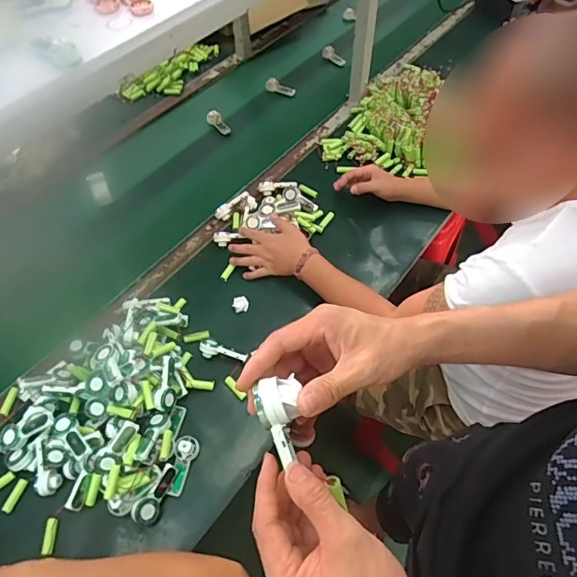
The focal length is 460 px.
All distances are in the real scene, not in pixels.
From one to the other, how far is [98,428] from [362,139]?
91.5 centimetres

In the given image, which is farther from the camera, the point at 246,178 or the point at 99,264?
the point at 246,178

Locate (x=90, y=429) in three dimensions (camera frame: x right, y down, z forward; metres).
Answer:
(-0.337, 0.239, 0.783)

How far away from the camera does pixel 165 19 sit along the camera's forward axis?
739mm

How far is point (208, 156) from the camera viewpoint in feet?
4.226

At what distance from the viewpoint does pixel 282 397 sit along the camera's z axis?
0.359m

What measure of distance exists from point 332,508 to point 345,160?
3.279 ft

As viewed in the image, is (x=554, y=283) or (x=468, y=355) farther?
(x=554, y=283)

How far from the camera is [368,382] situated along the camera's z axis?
1.194ft

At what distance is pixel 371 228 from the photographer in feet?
3.576

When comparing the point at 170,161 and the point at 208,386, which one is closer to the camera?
the point at 208,386

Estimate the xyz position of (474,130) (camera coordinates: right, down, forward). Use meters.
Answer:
(0.403, -0.342, 0.999)

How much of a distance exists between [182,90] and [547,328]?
1306 mm

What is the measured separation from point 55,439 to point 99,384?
106mm

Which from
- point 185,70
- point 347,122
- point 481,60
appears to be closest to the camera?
point 481,60

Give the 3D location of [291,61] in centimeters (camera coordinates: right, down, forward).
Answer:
(1.1, -78.6, 159.6)

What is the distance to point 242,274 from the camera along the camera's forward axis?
3.301ft

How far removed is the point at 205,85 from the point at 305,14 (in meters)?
0.499

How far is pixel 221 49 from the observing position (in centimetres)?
152.8

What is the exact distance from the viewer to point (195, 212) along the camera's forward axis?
124.4 cm

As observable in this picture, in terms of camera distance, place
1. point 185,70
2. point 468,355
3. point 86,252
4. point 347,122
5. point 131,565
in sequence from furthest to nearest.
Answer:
point 185,70 > point 347,122 > point 86,252 > point 131,565 > point 468,355

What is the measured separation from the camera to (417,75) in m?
1.354

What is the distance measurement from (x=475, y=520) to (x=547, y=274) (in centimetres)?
35.2
